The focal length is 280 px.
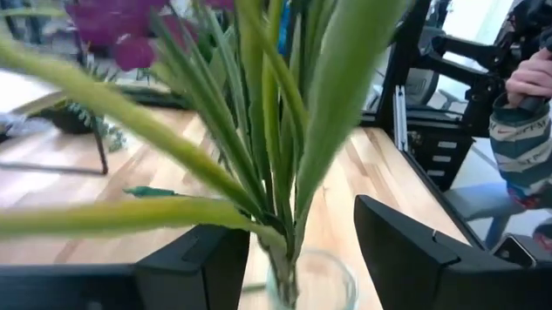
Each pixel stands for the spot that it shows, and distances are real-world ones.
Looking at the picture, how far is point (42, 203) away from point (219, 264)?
0.422 metres

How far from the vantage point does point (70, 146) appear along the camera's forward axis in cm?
48.9

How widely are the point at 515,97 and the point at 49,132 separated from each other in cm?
91.3

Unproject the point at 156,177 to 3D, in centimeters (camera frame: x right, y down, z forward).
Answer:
(-18.8, 3.5, 44.4)

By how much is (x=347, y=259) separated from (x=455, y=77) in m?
0.665

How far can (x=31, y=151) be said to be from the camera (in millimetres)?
463

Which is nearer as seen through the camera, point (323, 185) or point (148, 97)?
point (323, 185)

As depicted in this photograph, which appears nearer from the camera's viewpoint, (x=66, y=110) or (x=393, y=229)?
(x=393, y=229)

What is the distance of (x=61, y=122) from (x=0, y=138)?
0.318 feet

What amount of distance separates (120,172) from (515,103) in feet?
2.490

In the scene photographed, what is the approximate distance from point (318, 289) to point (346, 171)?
0.844 feet

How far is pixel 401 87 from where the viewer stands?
0.658 meters

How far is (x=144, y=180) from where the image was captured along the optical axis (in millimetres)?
433

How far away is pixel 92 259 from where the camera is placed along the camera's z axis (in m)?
0.303

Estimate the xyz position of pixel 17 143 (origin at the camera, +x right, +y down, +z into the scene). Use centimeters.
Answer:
(-44.2, -2.0, 48.2)

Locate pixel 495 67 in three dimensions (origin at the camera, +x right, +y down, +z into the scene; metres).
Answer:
(0.525, -0.209, 0.665)

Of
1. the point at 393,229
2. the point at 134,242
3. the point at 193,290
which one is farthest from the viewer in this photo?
the point at 134,242

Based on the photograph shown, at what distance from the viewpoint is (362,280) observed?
0.319m

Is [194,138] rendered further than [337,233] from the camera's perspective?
Yes

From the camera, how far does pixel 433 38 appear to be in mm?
836

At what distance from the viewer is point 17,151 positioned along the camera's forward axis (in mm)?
458

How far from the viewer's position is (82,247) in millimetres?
316

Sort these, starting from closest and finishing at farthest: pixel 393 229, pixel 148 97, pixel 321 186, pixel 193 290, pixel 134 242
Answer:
pixel 193 290 < pixel 393 229 < pixel 134 242 < pixel 321 186 < pixel 148 97
